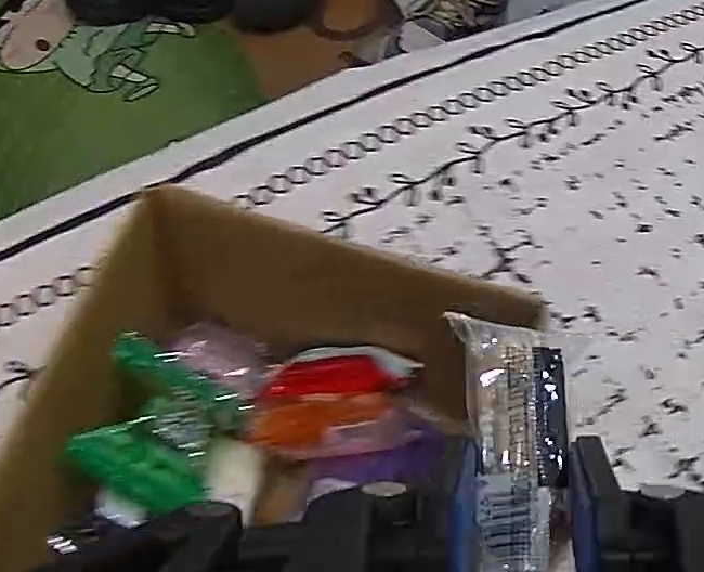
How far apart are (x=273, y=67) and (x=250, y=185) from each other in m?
0.733

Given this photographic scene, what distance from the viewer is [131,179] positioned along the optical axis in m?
0.395

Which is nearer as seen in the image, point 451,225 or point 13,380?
point 13,380

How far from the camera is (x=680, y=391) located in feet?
1.147

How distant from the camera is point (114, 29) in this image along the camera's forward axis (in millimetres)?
1096

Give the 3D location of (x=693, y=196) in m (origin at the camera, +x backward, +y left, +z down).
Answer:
(-0.414, -0.187, -0.050)

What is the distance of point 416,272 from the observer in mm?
275

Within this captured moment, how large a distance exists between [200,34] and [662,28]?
77.4 centimetres

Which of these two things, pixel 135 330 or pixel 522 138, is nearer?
pixel 135 330

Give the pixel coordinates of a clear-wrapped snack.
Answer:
(513, 463)

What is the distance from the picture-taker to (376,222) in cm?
39.3

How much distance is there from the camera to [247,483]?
29.0 centimetres

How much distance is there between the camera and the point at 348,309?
30.0 centimetres

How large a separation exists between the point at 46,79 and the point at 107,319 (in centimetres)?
88.0

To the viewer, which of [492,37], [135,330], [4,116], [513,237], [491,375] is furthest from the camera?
[4,116]

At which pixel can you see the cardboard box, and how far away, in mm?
[186, 262], 304 mm

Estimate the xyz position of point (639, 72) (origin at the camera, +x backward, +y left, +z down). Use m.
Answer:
(-0.460, -0.173, -0.133)

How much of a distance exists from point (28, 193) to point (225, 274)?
729 mm

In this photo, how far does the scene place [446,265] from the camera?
384 mm
